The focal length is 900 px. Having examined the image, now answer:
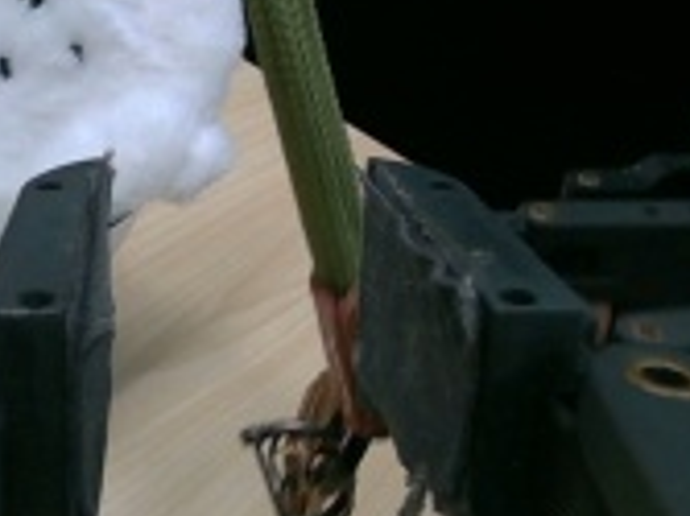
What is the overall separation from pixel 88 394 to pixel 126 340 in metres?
0.27

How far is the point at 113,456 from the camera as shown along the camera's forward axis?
0.29 metres

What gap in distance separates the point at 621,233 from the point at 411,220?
0.12 metres

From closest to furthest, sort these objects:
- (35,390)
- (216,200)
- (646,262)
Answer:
(35,390), (646,262), (216,200)

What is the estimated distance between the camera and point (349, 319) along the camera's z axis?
169 mm

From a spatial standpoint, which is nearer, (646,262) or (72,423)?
(72,423)

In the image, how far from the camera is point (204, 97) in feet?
0.94

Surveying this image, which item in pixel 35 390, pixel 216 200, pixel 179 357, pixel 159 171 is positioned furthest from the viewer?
pixel 216 200

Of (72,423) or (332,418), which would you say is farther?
(332,418)

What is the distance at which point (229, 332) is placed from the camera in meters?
0.37

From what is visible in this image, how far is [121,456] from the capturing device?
0.30m

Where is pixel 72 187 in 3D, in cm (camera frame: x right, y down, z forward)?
(-3.0, -0.8, 9.4)

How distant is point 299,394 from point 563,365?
281 mm

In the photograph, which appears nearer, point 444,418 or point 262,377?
point 444,418

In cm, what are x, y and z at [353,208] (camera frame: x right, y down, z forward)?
(0.1, -0.9, 16.4)

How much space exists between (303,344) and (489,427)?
30.1 cm

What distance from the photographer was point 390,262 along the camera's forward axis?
103 mm

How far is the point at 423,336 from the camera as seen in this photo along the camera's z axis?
0.09 m

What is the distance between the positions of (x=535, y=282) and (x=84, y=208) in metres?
0.04

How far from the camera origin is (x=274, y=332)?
38.0cm

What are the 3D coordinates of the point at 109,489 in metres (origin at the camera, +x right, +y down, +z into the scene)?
(-0.075, 0.074, 0.285)

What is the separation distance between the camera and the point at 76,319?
75mm

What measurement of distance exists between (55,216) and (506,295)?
0.142 ft
